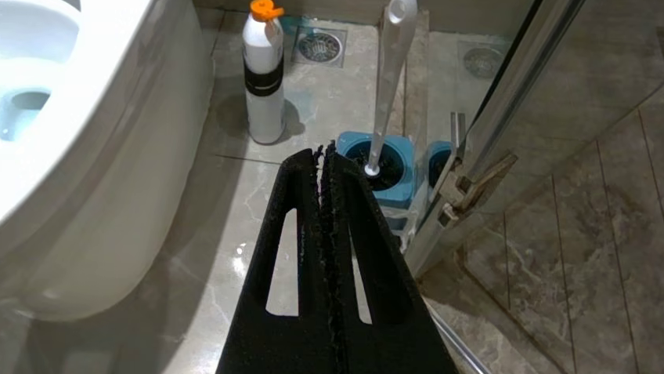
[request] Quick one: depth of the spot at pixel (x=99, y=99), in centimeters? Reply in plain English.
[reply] I'd estimate 39.5 centimeters.
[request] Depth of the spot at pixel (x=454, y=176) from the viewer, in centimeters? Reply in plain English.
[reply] About 47.3 centimeters from the camera.
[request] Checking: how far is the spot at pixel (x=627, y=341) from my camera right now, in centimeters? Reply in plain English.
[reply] About 75.3 centimeters.
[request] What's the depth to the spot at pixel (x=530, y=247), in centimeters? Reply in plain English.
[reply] Close to 80.7 centimeters.
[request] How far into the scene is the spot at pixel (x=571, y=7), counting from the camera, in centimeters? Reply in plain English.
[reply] It's roughly 29.7 centimeters from the lens.
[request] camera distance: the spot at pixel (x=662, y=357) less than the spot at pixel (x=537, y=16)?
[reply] No.
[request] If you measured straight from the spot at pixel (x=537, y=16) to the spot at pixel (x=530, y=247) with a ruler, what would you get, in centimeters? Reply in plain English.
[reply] Around 56.1 centimeters, point to point.
